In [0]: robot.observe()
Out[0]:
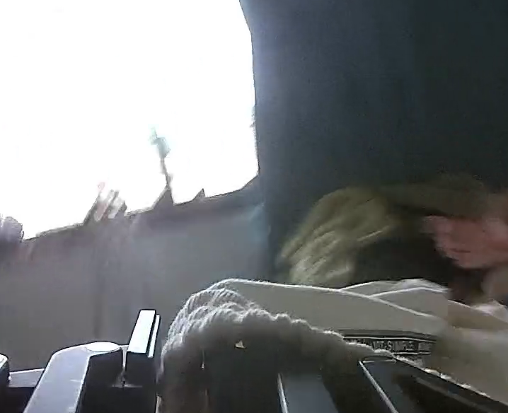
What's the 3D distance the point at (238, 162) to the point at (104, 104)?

About 57 cm apart.

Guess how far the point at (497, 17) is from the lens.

Estimated at 203 cm.

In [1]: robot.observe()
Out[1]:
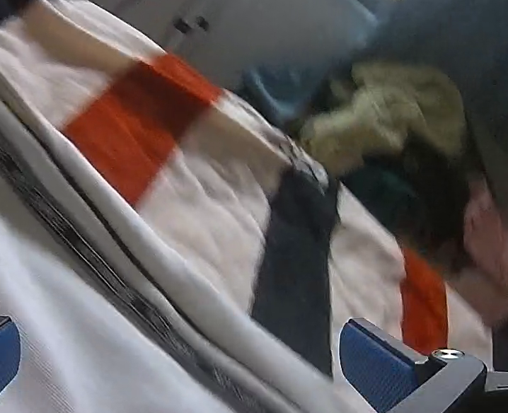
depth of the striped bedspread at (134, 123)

I'd say 48 cm.

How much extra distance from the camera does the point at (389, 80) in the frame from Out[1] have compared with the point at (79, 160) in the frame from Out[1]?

Looks like 120 cm.

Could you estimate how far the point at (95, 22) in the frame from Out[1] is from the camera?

Approximately 53 cm.

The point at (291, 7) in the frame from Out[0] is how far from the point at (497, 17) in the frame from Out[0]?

~94 cm

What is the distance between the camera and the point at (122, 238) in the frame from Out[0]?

It's roughly 178 cm from the lens.

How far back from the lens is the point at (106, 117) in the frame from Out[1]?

It's about 46 cm away.

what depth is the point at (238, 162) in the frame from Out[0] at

Maybe 204 cm.

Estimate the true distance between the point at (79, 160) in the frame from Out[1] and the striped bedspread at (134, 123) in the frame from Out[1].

Approximately 18 cm.

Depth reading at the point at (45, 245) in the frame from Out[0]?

Depth: 181 cm.

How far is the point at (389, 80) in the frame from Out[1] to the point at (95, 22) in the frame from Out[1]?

Just about 114 cm.

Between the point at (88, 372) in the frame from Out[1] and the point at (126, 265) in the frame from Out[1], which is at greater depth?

The point at (126, 265) in the frame from Out[1], by depth.

